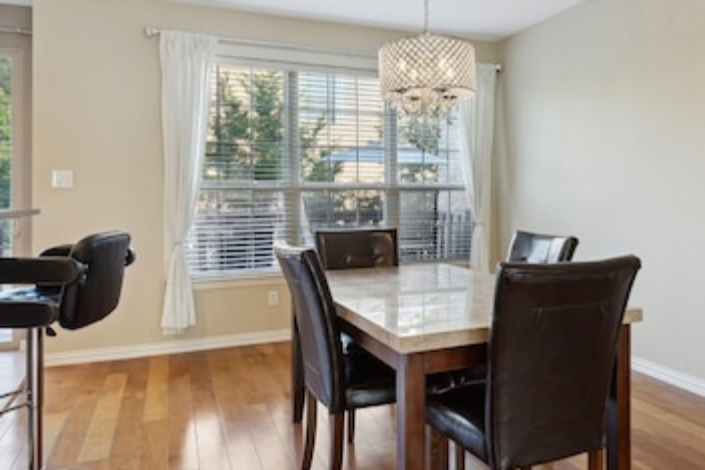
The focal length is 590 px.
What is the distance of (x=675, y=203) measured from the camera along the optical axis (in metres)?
3.39

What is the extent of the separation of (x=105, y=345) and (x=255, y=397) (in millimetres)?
1512

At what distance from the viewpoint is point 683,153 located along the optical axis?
3.31 m

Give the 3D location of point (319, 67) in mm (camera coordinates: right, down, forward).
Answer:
(-248, -1402, 4919)

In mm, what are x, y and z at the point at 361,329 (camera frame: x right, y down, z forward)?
(45, 321, 2094)

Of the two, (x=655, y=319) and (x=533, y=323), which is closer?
(x=533, y=323)

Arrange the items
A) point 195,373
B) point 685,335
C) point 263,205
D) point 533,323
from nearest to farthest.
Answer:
point 533,323, point 685,335, point 195,373, point 263,205

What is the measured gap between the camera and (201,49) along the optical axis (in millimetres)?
4563

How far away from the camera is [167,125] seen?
14.9ft

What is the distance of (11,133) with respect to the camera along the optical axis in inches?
193

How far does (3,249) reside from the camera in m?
4.85

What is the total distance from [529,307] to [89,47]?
3.98 metres

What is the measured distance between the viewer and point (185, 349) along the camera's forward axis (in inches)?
187

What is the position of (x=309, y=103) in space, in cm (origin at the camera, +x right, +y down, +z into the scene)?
(-33, -111, 496)

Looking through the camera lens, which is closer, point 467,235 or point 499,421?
point 499,421

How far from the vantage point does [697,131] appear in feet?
10.5

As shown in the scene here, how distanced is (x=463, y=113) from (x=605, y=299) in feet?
12.2

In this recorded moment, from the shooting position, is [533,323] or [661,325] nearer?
[533,323]

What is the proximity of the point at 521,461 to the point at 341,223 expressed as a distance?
11.5 ft

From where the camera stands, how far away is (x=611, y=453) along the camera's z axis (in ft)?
6.88

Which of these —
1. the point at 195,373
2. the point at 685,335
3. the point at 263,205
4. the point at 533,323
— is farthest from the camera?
the point at 263,205

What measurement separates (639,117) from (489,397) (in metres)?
2.78

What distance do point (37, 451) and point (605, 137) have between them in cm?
366
